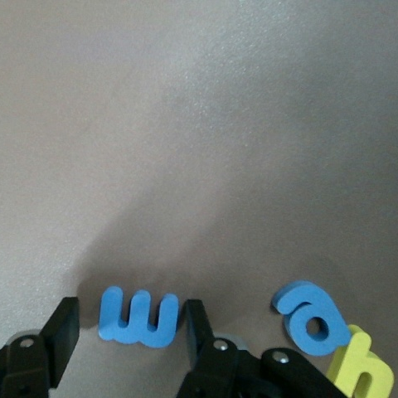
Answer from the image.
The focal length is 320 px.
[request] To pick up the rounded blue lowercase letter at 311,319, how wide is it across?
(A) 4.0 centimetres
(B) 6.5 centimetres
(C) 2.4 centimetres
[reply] (C)
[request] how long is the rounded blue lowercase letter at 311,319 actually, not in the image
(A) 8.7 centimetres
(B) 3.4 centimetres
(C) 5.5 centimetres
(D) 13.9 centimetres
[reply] (B)
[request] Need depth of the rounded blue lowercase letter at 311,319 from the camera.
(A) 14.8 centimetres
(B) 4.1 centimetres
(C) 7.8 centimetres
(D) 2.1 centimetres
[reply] (A)
